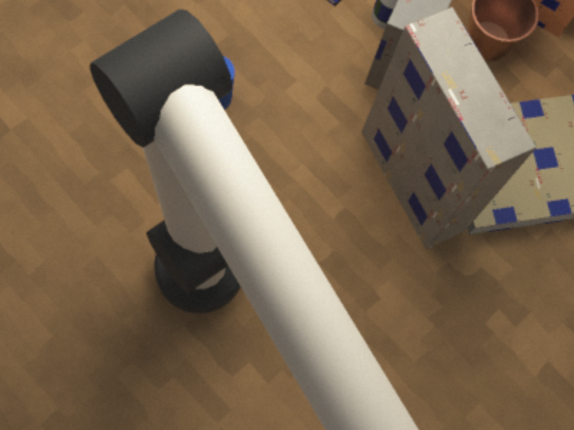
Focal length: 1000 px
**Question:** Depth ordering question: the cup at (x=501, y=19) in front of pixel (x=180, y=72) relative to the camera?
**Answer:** no

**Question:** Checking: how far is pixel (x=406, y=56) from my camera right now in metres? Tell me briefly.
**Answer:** Depth: 1.13m.

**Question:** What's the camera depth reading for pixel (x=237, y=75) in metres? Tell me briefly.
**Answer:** 1.39m or so.

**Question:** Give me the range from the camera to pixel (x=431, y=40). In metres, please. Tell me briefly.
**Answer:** Close to 1.10m.

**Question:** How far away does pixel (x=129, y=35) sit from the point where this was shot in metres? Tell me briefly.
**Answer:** Estimated at 1.39m.

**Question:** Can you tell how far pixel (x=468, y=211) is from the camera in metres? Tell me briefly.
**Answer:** Maybe 1.22m.

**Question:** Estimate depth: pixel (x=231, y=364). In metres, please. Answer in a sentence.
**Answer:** It's 1.26m away.

